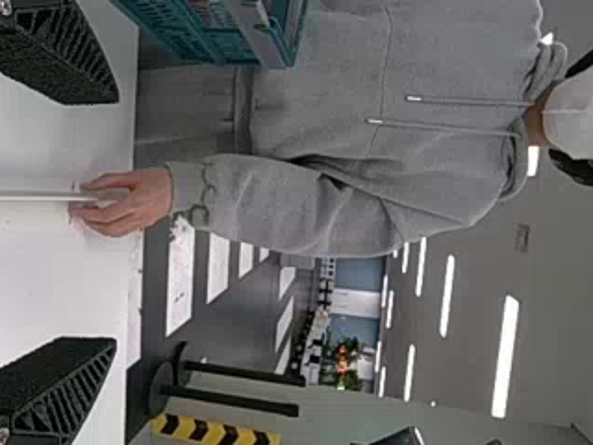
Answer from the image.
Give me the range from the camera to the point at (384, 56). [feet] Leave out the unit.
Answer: 1.9
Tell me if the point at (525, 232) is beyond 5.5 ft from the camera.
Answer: Yes
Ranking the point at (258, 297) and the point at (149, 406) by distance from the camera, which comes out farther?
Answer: point at (258, 297)
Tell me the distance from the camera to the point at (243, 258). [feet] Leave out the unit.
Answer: 14.1
